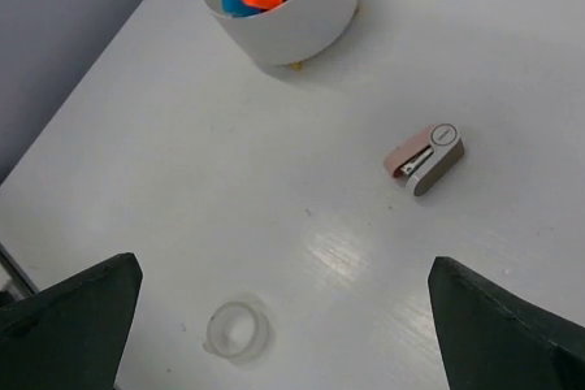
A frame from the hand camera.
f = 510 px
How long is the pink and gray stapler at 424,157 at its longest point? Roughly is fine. 59 mm
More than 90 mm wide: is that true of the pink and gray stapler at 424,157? no
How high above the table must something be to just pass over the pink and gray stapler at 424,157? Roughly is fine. 26 mm
